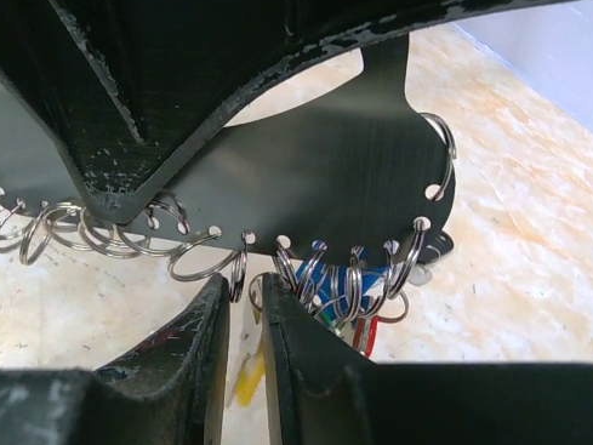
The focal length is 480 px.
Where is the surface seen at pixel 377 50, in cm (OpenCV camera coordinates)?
(1.8, -3.8, 10.7)

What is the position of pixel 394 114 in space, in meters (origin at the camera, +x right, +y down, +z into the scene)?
(0.023, -0.025, 0.111)

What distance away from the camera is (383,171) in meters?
0.12

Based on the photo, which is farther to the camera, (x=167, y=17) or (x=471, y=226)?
(x=471, y=226)

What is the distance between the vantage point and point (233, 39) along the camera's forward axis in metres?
0.08

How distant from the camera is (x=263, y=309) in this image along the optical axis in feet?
0.39

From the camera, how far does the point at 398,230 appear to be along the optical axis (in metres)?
0.12

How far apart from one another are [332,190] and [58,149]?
6.8 cm

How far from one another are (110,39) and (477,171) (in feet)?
1.27

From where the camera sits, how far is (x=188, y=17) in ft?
0.26

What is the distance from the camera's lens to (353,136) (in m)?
0.12

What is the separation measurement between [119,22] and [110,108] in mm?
22

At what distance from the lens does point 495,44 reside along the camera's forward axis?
609 mm

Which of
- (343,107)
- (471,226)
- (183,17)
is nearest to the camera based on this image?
(183,17)

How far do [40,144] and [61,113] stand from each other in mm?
43

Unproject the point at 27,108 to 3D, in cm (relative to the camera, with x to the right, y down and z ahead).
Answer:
(-5.8, -2.4, 9.7)

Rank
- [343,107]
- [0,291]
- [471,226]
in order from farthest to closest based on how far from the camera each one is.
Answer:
[471,226], [0,291], [343,107]

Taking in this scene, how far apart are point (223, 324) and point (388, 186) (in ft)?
0.17

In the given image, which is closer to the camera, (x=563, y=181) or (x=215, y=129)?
(x=215, y=129)

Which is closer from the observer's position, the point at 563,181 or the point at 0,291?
the point at 0,291

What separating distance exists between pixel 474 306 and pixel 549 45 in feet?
1.32

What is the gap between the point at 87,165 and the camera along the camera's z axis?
11.4 cm

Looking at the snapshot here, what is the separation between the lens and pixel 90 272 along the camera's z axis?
23.8 centimetres
